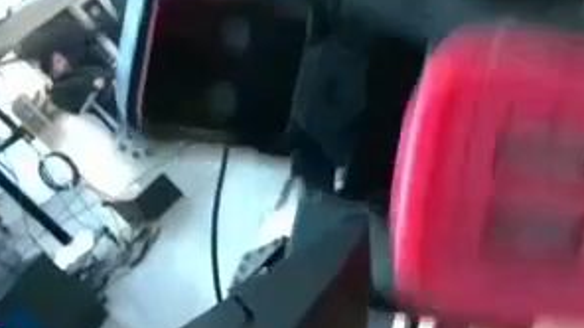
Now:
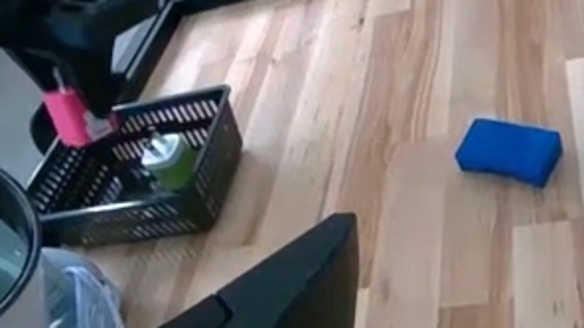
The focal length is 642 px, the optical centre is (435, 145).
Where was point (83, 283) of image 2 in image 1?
out of view
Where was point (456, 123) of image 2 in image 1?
out of view
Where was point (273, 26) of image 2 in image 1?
hidden
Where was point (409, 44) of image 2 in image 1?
hidden
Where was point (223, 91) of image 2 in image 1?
out of view
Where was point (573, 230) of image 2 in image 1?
out of view
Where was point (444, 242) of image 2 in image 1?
out of view
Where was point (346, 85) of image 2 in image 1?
out of view
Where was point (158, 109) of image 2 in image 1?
out of view
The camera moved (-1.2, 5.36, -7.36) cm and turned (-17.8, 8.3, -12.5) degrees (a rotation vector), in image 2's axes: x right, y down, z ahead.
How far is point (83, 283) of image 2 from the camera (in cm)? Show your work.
In image 1: out of view, so can't triangulate
Depth ≈ 38.9 cm
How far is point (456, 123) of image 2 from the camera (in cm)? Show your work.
In image 1: out of view, so can't triangulate
Depth ≈ 46.1 cm
